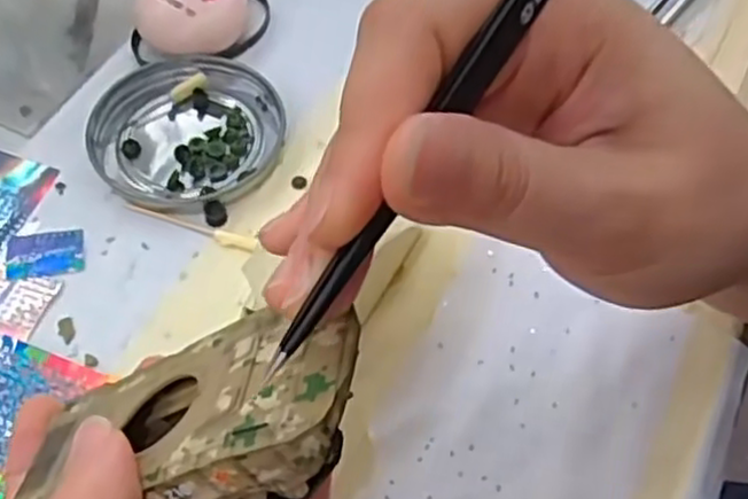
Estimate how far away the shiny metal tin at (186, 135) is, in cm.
33.7
